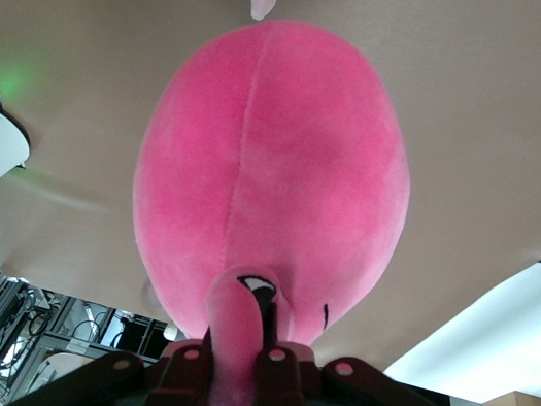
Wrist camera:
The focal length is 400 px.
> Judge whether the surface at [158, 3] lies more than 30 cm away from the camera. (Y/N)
Y.
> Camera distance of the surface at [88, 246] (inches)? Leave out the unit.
40
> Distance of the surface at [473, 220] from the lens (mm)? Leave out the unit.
670
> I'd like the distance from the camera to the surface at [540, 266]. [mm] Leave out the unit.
728
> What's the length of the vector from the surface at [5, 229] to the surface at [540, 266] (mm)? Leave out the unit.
1224
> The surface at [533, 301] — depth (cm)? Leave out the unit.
82
